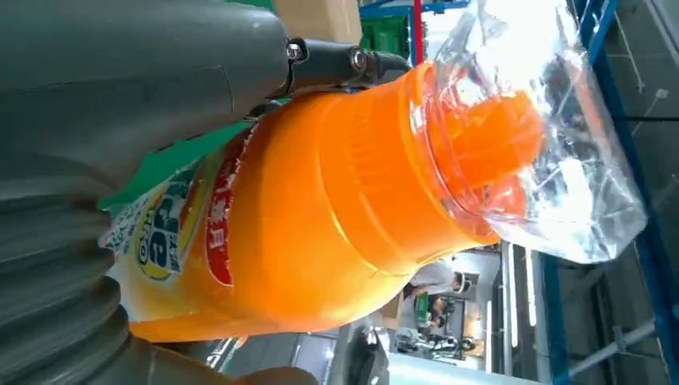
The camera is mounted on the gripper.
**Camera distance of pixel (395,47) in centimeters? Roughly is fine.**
approximately 249 cm

